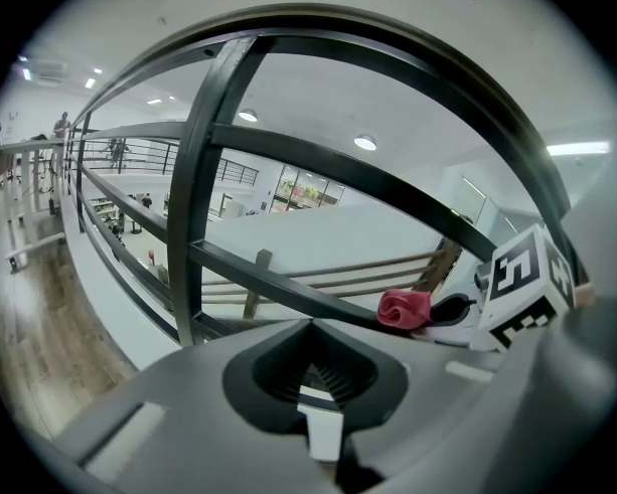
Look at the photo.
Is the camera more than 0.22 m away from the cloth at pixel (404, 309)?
No.
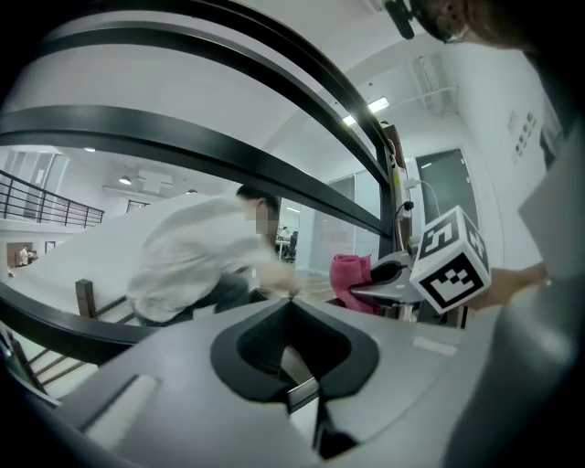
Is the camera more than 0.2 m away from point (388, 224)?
Yes.
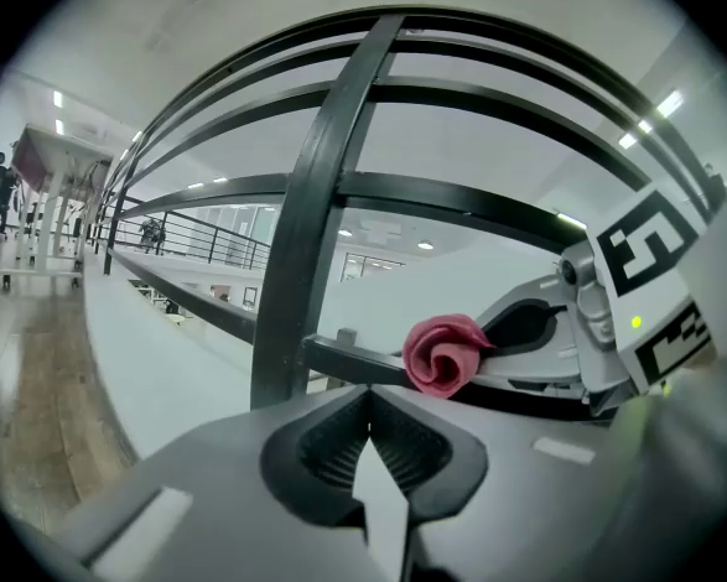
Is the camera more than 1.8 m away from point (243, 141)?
Yes.
